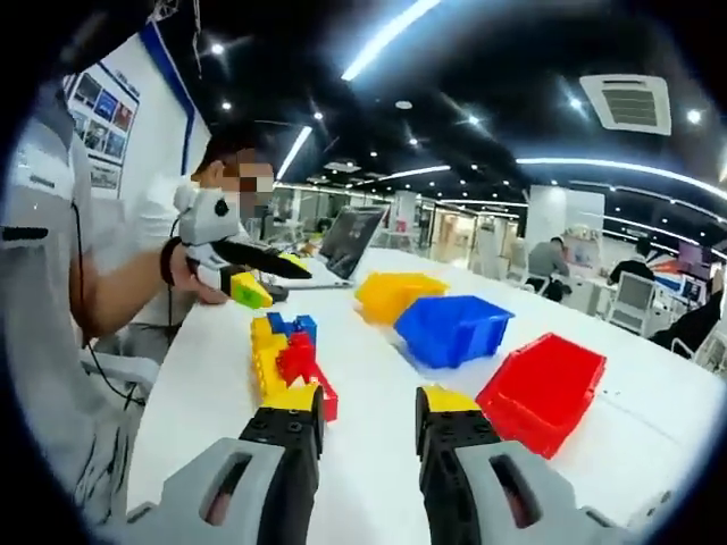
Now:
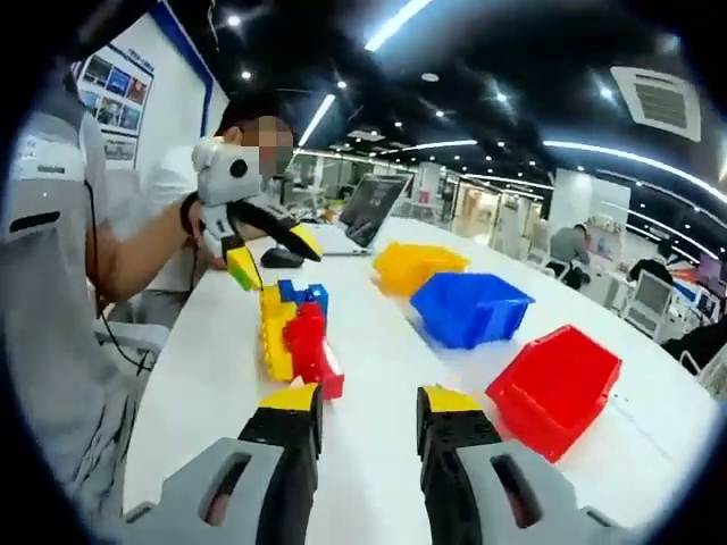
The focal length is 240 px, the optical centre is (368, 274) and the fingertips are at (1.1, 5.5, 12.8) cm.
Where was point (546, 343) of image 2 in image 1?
[529, 351]
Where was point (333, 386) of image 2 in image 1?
[328, 408]
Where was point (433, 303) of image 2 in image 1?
[416, 326]
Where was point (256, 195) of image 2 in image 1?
[236, 234]
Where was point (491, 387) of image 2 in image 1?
[479, 398]
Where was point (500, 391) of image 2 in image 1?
[487, 401]
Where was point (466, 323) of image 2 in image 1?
[448, 343]
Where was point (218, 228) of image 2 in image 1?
[212, 261]
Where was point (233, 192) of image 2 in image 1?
[216, 231]
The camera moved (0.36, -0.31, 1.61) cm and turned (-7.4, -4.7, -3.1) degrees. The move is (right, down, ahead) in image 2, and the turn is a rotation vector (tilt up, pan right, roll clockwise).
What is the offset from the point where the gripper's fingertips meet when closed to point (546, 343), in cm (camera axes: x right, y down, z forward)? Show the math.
Match in image 1: (529, 351)
Lens distortion: too large to triangulate
Estimated depth: about 21.1 cm
Right of the camera: about 20.5 cm
Down from the camera: about 7.9 cm
From the fingertips = (right, down, depth) - fingertips = (20.5, 7.9, 21.1) - (1.1, 5.5, 12.8) = (19.4, 2.4, 8.3) cm
Between the fingers? no
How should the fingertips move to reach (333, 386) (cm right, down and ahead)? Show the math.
Match in image 1: (328, 408)
Lens distortion: too large to triangulate
Estimated depth: about 19.2 cm
Right of the camera: about -3.0 cm
Down from the camera: about 9.8 cm
From the fingertips = (right, down, depth) - fingertips = (-3.0, 9.8, 19.2) - (1.1, 5.5, 12.8) = (-4.1, 4.3, 6.4) cm
Between the fingers? no
